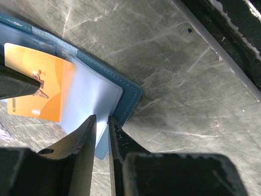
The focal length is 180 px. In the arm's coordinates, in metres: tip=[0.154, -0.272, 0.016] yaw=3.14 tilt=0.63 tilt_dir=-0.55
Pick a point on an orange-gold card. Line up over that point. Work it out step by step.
Orange-gold card: at (51, 81)
Spot straight below the gripper: (104, 117)
Offset right in the picture ≈ -0.050 m
Offset up in the picture ≈ 0.025 m
Picture right, in the arm's axes = (cos(yaw), sin(yaw)) = (cos(3.14), sin(3.14)) = (-1.000, 0.002)
Picture up, in the arm's axes = (-sin(yaw), cos(yaw)) = (-0.002, -1.000)
Move = offset right × picture right + offset up × picture up = -0.050 × (-1.000, 0.002) + 0.025 × (-0.002, -1.000) = (0.050, -0.025) m
Goal = tip + move = (0.154, -0.272) + (0.050, -0.025) = (0.204, -0.297) m
Length of the move = √(0.050² + (-0.025)²) = 0.056 m
Already lined up (within 0.02 m)? 0.056 ≥ 0.02, so no
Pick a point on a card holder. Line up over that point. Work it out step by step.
Card holder: at (125, 96)
Spot straight below the gripper: (104, 117)
Offset right in the picture ≈ 0.018 m
Offset up in the picture ≈ 0.026 m
Picture right, in the arm's axes = (cos(yaw), sin(yaw)) = (cos(3.14), sin(3.14)) = (-1.000, 0.002)
Picture up, in the arm's axes = (-sin(yaw), cos(yaw)) = (-0.002, -1.000)
Move = offset right × picture right + offset up × picture up = 0.018 × (-1.000, 0.002) + 0.026 × (-0.002, -1.000) = (-0.018, -0.026) m
Goal = tip + move = (0.154, -0.272) + (-0.018, -0.026) = (0.136, -0.298) m
Length of the move = √((-0.018)² + (-0.026)²) = 0.032 m
Already lined up (within 0.02 m)? 0.032 ≥ 0.02, so no
